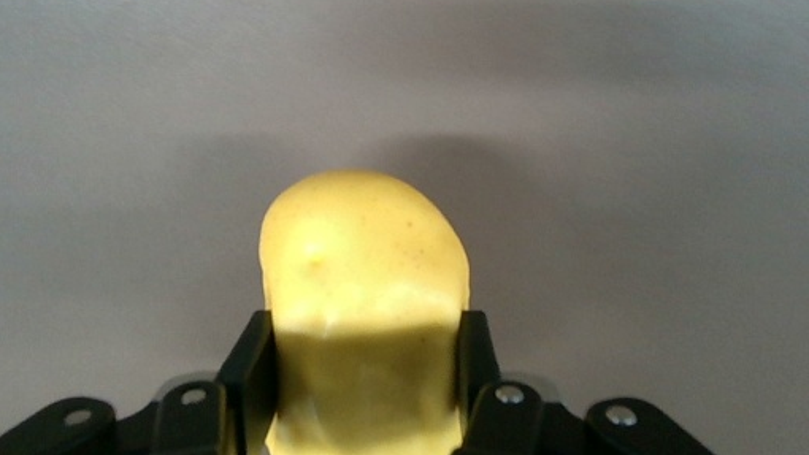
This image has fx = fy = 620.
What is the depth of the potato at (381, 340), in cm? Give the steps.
Actual size ≈ 4.1 cm
Endpoints: (276, 340), (454, 340)
Size in the image = 454 - 276 = 178 px
Distance from the camera = focal length · actual size / size in the image = 620 · 4.1 / 178 = 14.3 cm
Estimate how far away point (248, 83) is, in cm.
22.4
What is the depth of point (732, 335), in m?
0.245
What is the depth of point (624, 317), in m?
0.244
